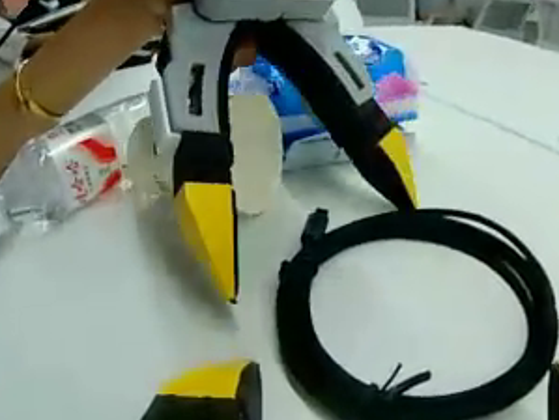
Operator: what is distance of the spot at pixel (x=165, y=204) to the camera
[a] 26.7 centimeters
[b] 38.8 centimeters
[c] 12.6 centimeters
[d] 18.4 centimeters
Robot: [a] 26.7 centimeters
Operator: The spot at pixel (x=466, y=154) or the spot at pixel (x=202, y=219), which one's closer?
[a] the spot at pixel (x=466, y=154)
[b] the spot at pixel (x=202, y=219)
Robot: [b] the spot at pixel (x=202, y=219)
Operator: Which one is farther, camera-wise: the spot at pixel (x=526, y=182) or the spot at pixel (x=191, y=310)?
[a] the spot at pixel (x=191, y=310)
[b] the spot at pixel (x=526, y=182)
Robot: [b] the spot at pixel (x=526, y=182)
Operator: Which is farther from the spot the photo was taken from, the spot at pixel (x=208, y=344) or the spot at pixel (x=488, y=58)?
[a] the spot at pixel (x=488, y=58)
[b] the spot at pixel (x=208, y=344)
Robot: [a] the spot at pixel (x=488, y=58)
